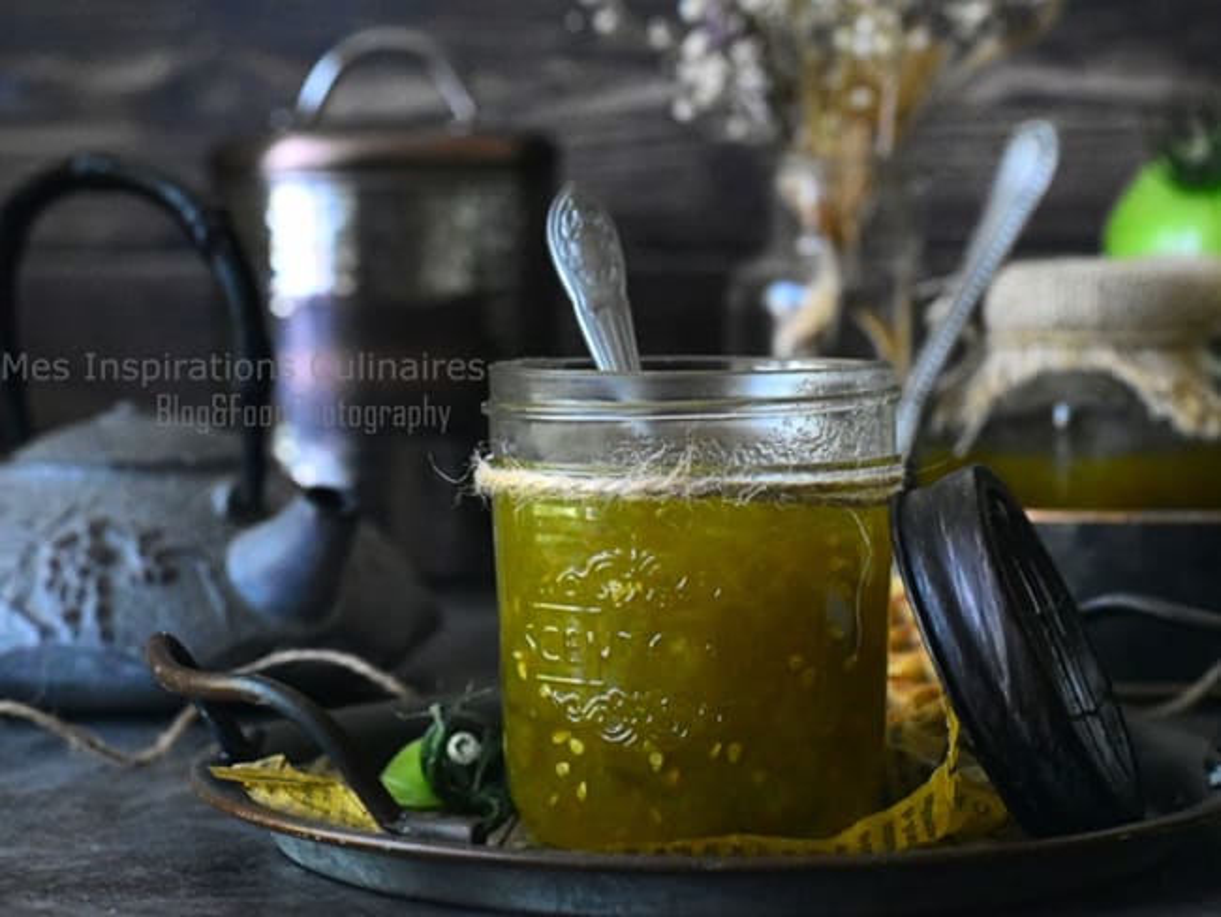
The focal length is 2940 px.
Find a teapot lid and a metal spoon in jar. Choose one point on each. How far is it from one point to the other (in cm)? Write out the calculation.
Teapot lid: pixel (134, 444), depth ≈ 79.5 cm
Metal spoon in jar: pixel (981, 260), depth ≈ 81.0 cm
Difference in the image plane ≈ 23.7 cm
Depth difference = 81.0 − 79.5 = 1.5 cm
Straight-line distance = √(difference in the image plane² + depth difference²) = √(23.7² + 1.5²) = 23.7 cm
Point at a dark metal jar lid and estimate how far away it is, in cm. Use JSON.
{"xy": [1013, 658], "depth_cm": 55.6}
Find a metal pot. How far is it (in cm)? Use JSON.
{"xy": [393, 292], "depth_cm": 98.4}
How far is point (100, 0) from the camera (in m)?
1.11
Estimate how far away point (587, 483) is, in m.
0.57
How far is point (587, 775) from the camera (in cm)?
58.6
